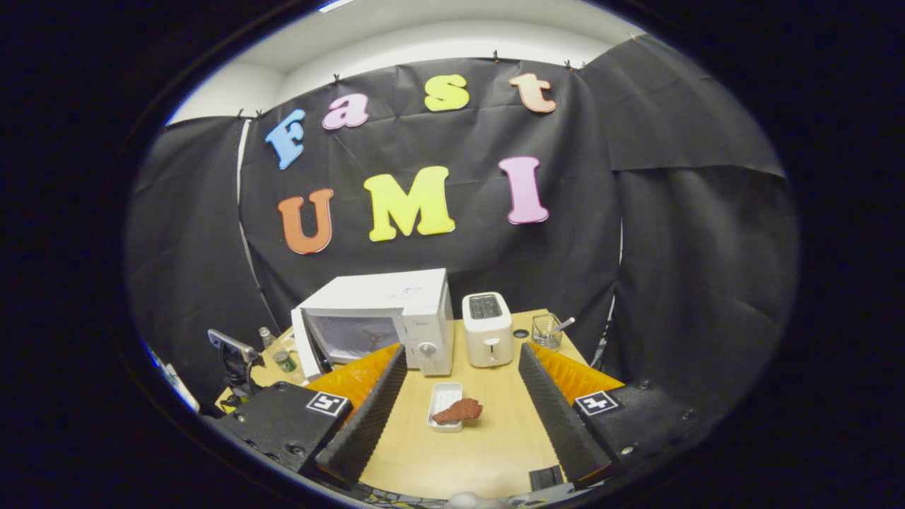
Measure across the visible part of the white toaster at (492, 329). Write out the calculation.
True size ≈ 11.4 cm
Endpoints: (465, 332), (512, 327)
Size in the image = √((512 − 465)² + (332 − 327)²) = 47 px
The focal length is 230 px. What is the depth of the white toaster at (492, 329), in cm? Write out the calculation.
Distance = focal length × true size / size in the image = 230 × 11.4 / 47 = 55.8 cm
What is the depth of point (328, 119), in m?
0.726
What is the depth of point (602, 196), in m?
0.780
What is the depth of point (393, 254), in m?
0.919
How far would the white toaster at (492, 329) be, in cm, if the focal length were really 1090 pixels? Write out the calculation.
Distance = focal length × true size / size in the image = 1090 × 11.4 / 47 = 264.4 cm
